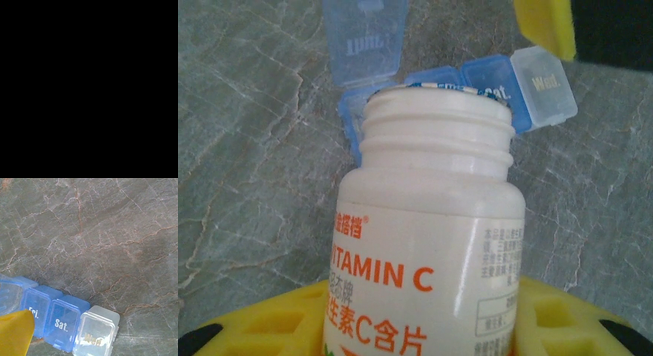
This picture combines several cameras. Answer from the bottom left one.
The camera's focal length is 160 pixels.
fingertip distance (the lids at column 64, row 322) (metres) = 0.05
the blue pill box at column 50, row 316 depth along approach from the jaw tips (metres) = 0.03
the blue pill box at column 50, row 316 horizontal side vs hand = left
